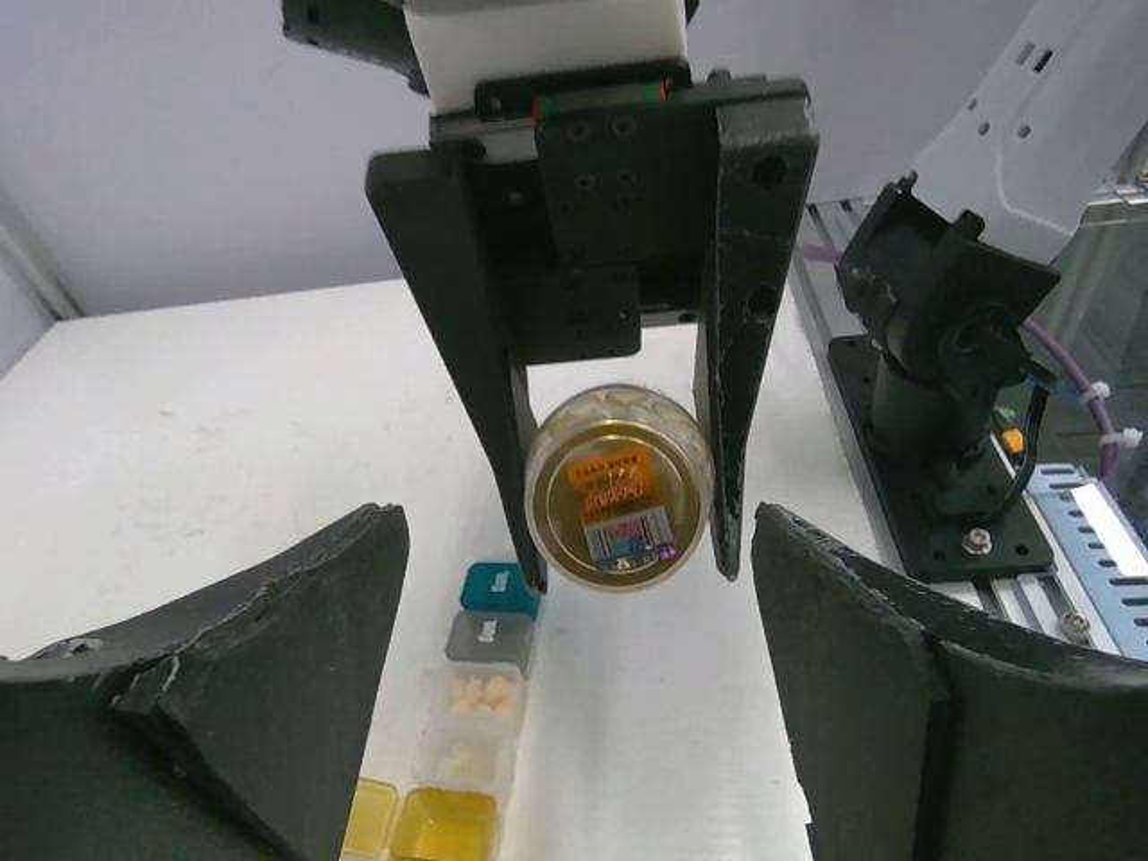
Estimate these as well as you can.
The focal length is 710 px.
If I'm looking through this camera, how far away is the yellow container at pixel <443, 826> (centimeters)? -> From the viewpoint of this photo, the yellow container at pixel <443, 826> is 28.3 centimeters away.
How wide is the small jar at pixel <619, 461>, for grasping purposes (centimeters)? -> The true width of the small jar at pixel <619, 461> is 4.1 centimeters.
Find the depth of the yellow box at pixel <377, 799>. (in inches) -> The yellow box at pixel <377, 799> has a depth from the camera of 11.5 inches.
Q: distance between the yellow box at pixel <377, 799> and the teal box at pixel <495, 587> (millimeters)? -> Measured point to point, the yellow box at pixel <377, 799> and the teal box at pixel <495, 587> are 108 millimeters apart.
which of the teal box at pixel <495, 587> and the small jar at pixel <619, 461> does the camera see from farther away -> Between the teal box at pixel <495, 587> and the small jar at pixel <619, 461>, the one lying at greater depth is the teal box.
